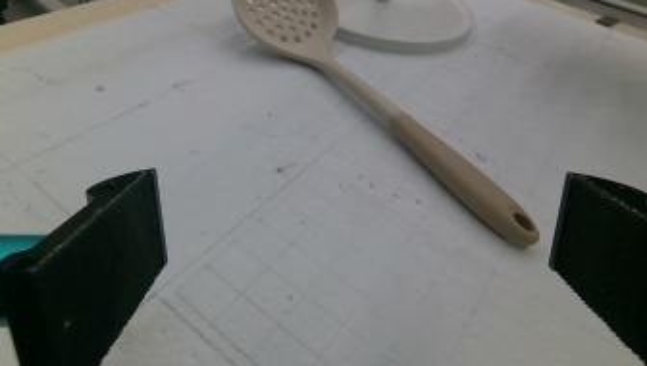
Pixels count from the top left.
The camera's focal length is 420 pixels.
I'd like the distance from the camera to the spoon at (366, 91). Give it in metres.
0.322
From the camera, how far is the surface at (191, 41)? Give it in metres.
0.368
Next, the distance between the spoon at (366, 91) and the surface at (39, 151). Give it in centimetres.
22.5
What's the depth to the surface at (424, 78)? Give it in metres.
0.376
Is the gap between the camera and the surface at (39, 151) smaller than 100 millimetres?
nope
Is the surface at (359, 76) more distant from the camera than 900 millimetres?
nope
